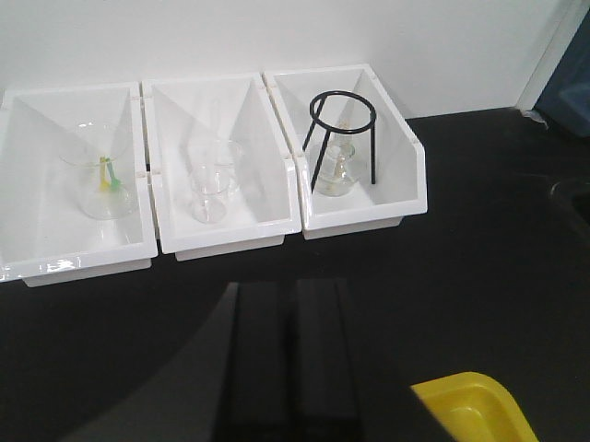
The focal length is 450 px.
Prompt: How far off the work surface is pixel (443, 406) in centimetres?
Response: Its height is 1.6cm.

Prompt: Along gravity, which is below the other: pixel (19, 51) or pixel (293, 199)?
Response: Pixel (293, 199) is lower.

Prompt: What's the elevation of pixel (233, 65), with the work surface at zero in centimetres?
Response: It's 12.2cm up.

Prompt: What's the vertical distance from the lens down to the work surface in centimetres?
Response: It's 45.6cm up.

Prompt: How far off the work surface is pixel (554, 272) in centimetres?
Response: It's 0.0cm up.

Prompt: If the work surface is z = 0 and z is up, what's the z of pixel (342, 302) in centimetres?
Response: It's 36.9cm up.

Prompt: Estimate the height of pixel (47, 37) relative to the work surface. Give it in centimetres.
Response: It's 17.5cm up.

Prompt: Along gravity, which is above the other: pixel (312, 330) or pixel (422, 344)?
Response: Pixel (312, 330) is higher.

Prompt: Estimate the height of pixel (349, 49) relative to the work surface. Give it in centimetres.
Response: Its height is 13.2cm.

